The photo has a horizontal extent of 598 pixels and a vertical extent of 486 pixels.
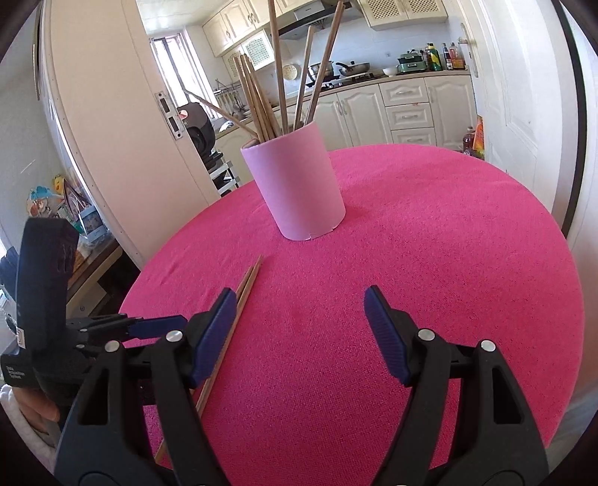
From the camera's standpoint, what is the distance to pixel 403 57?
138.4cm

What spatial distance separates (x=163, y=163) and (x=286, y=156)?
422 mm

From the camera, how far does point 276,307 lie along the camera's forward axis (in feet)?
0.588

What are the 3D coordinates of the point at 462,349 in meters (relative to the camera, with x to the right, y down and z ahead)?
(0.064, 0.047, 0.066)

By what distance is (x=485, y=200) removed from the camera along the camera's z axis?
172 mm

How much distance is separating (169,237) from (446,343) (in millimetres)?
555

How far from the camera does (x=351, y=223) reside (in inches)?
9.01

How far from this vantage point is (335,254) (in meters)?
0.203

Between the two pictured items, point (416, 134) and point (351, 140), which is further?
point (351, 140)

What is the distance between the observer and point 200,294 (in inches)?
8.99

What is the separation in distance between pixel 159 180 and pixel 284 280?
1.417ft

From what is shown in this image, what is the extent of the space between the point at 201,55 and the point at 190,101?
62.7 centimetres

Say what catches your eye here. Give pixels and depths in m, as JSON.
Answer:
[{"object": "chopsticks", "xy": [243, 292], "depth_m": 0.202}, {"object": "cup", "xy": [295, 187], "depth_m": 0.210}]

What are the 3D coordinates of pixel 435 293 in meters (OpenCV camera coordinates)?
(0.089, 0.041, 0.131)

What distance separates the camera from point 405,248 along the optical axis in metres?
0.175

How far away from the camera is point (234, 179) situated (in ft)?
3.439

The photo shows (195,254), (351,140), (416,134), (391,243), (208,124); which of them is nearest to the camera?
(391,243)

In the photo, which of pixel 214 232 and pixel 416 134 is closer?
pixel 214 232
